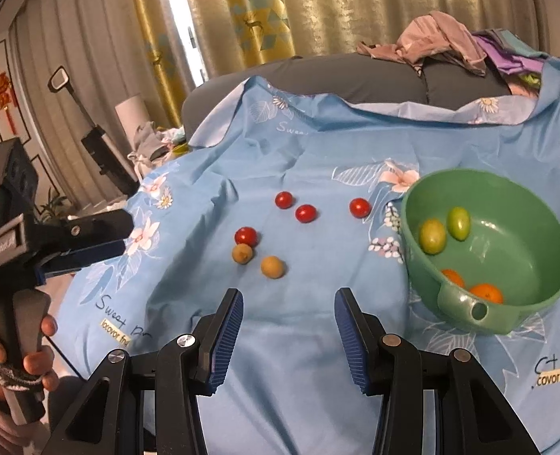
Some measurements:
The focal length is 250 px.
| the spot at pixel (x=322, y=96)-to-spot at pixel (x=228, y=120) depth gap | 13.0 cm |
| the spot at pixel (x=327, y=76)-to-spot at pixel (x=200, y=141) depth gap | 16.4 cm |
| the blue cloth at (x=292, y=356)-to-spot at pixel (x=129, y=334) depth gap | 6.1 cm |
